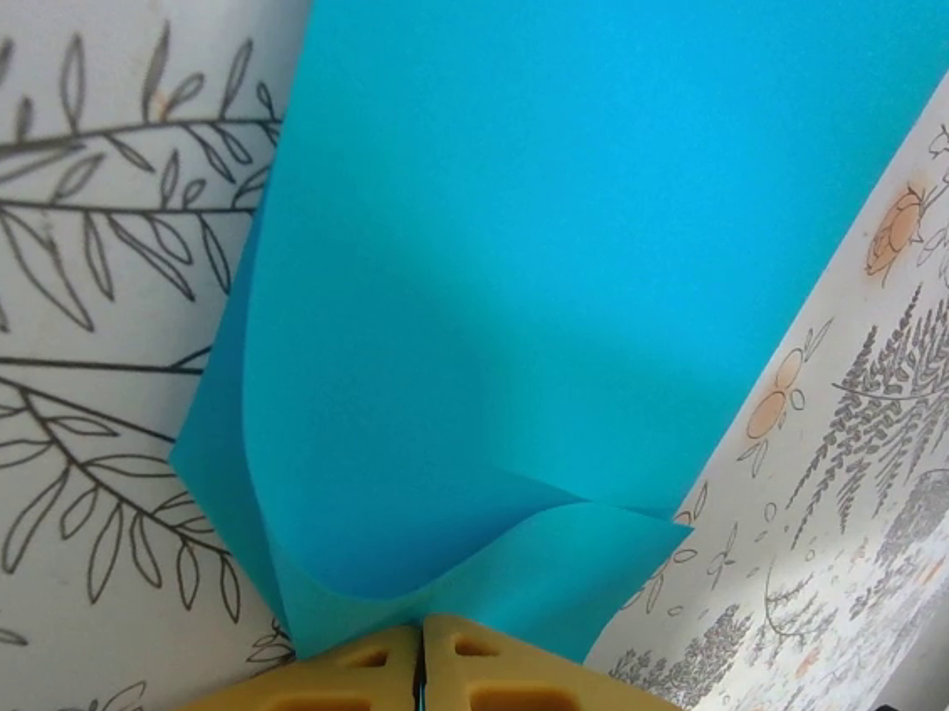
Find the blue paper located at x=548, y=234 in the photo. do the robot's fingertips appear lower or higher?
In the photo, the robot's fingertips appear lower than the blue paper located at x=548, y=234.
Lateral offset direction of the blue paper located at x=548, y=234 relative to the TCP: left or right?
To line up with the blue paper located at x=548, y=234, the gripper must shift right.
